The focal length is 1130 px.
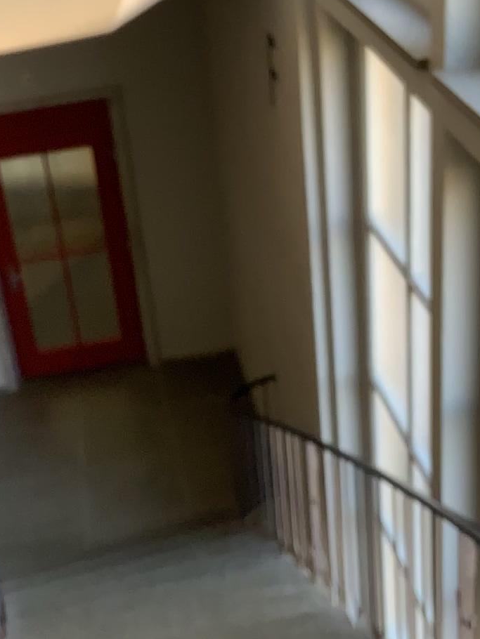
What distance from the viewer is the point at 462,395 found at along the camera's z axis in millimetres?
4018

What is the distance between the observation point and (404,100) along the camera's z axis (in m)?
4.49

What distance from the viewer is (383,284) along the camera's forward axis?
16.4 feet

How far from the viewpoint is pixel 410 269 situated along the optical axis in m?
4.60

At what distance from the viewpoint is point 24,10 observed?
4.71m

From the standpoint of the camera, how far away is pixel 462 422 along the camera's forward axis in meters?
4.03
